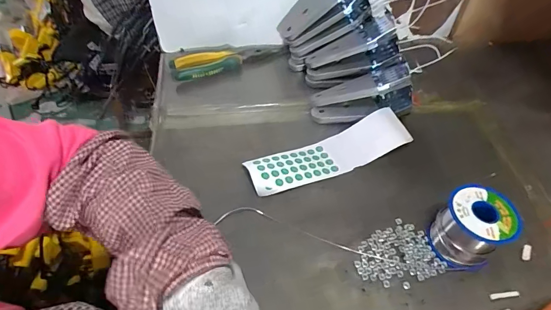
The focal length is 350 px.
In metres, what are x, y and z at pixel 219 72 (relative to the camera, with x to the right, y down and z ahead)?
(-0.090, -0.133, 0.562)

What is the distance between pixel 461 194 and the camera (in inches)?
13.83

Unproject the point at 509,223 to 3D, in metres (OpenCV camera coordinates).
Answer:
(0.223, 0.065, 0.334)

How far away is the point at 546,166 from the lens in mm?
472

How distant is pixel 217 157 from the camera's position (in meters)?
0.459

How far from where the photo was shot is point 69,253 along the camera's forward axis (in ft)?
2.678

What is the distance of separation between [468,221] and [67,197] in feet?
1.175

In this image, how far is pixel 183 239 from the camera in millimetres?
264

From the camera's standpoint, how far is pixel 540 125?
0.543 meters

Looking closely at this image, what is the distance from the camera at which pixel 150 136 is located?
1.596ft

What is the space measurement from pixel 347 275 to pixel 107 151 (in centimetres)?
26.1

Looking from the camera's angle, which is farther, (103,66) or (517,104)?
(103,66)

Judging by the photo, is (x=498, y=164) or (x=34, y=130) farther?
(x=498, y=164)

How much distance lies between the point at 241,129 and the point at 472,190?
0.935 feet

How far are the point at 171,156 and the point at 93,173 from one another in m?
0.170

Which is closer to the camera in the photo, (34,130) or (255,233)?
(34,130)

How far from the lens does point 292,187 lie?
0.417 m

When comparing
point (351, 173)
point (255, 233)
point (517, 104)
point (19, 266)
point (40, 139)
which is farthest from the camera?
point (19, 266)

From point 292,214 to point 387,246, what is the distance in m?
0.108

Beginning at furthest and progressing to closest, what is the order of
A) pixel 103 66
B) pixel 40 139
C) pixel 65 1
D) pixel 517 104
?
1. pixel 65 1
2. pixel 103 66
3. pixel 517 104
4. pixel 40 139

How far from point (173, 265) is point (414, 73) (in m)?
0.399

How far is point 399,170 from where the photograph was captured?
44.2 centimetres

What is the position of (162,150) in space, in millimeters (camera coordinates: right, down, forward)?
(-153, -6, 476)
